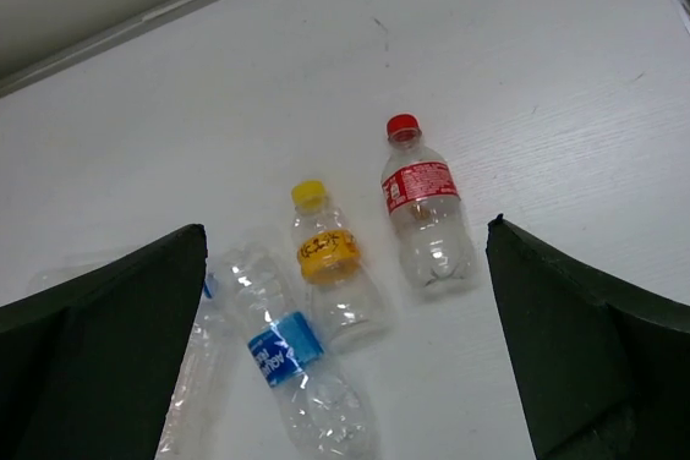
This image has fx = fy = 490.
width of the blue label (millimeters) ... 51
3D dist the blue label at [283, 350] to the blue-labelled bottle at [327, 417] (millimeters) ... 85
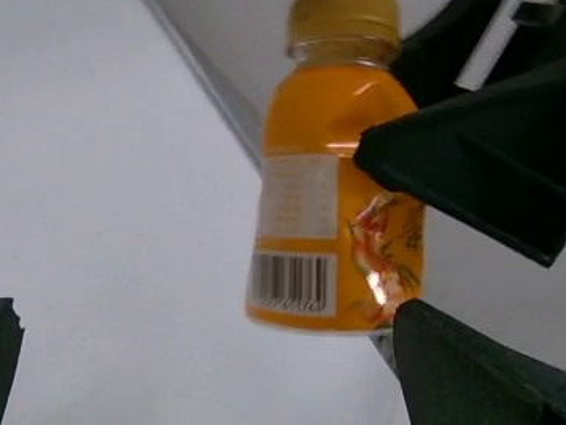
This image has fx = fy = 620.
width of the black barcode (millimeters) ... 18
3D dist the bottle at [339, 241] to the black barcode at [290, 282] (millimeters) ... 21
